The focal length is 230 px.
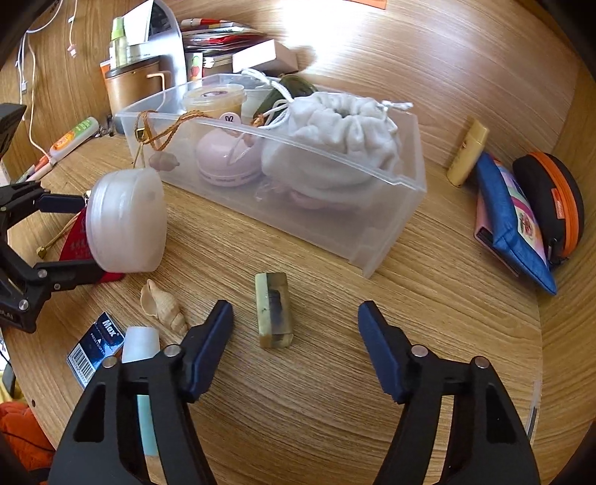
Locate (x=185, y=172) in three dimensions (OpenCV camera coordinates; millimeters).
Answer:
(-88, -61, 165)

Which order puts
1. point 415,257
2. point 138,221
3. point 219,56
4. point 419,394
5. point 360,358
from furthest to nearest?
1. point 219,56
2. point 415,257
3. point 360,358
4. point 138,221
5. point 419,394

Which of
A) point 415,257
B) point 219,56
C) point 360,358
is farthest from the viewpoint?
point 219,56

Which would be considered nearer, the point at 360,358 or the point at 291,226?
the point at 360,358

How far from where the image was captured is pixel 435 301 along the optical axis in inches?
5.68

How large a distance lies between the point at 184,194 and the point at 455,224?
0.274 m

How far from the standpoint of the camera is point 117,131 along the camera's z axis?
25.0 cm

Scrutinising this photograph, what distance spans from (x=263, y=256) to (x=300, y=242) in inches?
1.15

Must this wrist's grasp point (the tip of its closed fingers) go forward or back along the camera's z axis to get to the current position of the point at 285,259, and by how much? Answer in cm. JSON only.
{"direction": "forward", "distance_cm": 2.4}

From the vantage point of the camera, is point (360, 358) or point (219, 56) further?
point (219, 56)

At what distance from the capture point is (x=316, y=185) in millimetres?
122

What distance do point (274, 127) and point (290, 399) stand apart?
0.495 feet

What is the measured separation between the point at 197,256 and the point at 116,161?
20.6 centimetres

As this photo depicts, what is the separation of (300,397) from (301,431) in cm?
1.9

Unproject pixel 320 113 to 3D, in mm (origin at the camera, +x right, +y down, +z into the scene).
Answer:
(13, -65, 97)

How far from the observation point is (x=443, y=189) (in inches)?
9.69

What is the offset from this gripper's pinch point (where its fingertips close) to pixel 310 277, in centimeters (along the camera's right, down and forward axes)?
(0.9, -1.8, 1.7)

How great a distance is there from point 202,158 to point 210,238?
0.057 metres

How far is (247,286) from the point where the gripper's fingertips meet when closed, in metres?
0.033

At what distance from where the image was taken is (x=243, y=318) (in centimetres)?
12.4

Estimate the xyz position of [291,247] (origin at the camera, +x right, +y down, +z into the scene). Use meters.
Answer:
(-0.002, 0.000, 0.159)

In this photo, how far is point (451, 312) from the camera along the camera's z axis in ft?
0.457

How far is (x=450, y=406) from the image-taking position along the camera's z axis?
0.095 metres

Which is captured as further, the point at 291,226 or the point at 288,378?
the point at 291,226

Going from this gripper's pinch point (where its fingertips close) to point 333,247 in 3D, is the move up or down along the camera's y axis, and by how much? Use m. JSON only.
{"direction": "up", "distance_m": 0.036}

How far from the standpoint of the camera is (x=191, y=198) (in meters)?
0.179

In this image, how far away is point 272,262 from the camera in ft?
0.494
